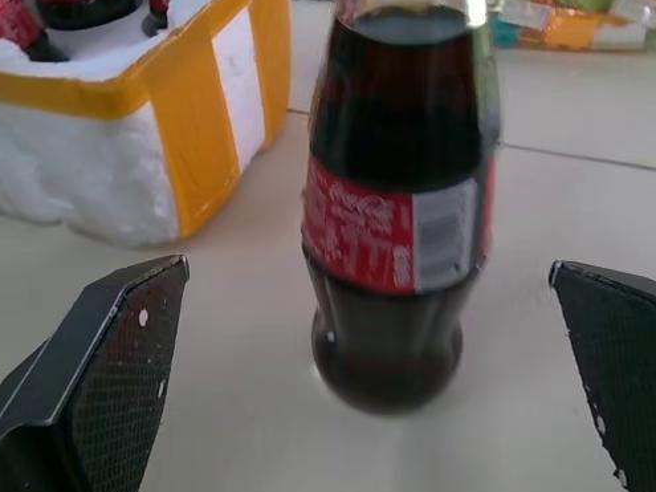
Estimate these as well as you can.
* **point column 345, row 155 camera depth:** 13.0 centimeters.
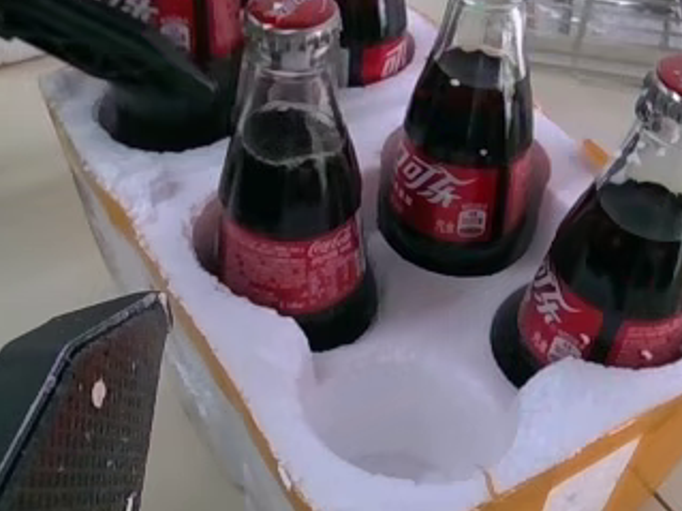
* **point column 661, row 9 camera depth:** 56.5 centimeters.
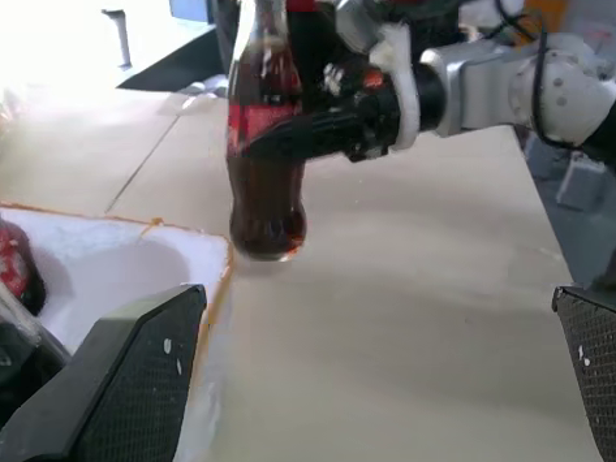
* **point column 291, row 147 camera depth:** 32.6 centimeters.
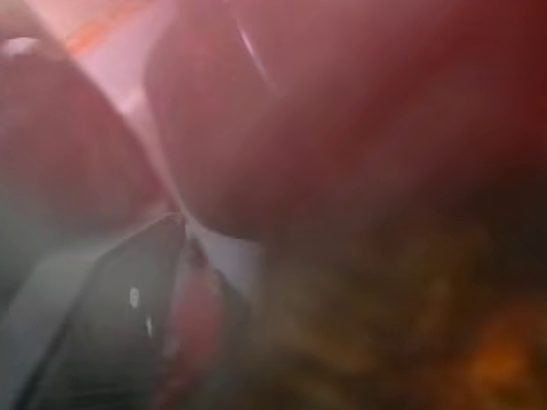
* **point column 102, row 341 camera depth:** 7.7 centimeters.
